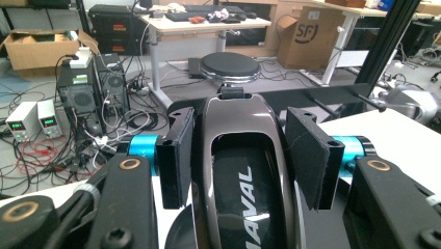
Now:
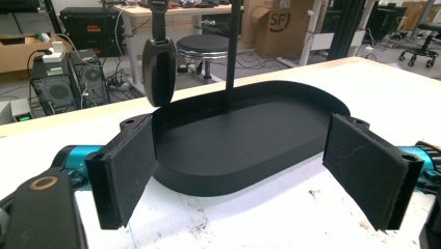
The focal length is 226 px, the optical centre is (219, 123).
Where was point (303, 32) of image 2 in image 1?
[330, 46]
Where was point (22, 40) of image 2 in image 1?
[52, 37]
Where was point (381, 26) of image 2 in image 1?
[415, 41]
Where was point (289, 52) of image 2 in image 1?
[313, 64]
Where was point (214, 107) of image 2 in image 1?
hidden
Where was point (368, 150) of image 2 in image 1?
on the gripper
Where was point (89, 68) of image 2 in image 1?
[113, 75]
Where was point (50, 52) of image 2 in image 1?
[77, 57]
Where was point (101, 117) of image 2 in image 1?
hidden
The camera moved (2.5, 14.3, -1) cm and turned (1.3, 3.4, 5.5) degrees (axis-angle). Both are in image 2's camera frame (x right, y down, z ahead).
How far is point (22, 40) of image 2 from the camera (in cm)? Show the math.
Same point in image 1: (52, 37)
Lens distortion: small
Without the rotation = (52, 37) rotated by (-1.3, -3.4, -5.5) degrees = (24, 56)
Shift in y = 56 - 40 = 16 px
Pixels from centre = 56 - 123 = -67 px
Depth = (focal length * move down - pixels from centre * move ahead) / shift = (226 * 14.3 - (-67) * (-1)) / 16 = (3231.8 - 67) / 16 = 3164.8 / 16 = 197.8 cm
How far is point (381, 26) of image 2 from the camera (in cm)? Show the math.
Same point in image 1: (415, 41)
Lens distortion: small
Without the rotation = (415, 41) rotated by (-1.3, -3.4, -5.5) degrees = (383, 34)
Shift in y = 34 - 26 = 8 px, too small to triangulate
Estimated depth ≈ 360.2 cm
